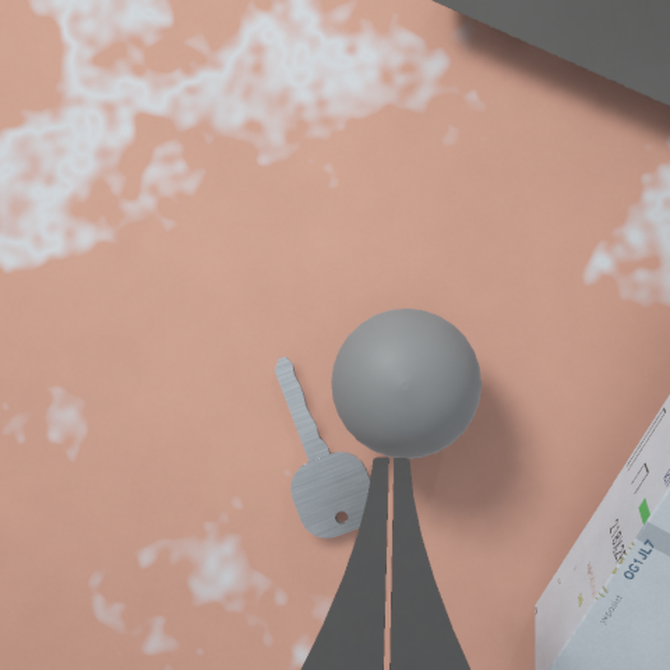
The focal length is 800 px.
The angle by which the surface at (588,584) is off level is 90 degrees.
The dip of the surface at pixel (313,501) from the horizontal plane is 0 degrees.
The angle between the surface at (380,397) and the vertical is 69 degrees.
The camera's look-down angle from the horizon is 84 degrees.
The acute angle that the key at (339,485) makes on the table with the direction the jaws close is 68 degrees.
